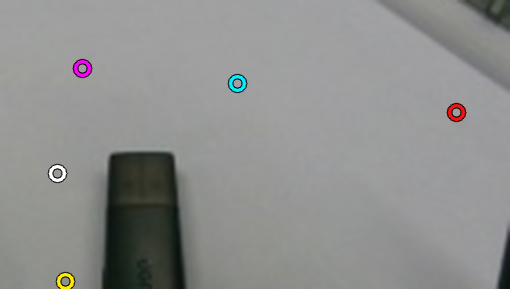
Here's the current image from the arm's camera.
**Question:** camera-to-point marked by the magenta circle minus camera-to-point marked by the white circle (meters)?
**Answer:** 0.023

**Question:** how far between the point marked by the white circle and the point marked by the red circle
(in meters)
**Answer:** 0.107

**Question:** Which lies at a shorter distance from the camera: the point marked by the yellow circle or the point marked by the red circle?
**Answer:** point marked by the yellow circle

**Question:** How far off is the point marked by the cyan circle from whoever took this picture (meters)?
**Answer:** 0.178

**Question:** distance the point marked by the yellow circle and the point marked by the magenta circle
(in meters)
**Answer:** 0.066

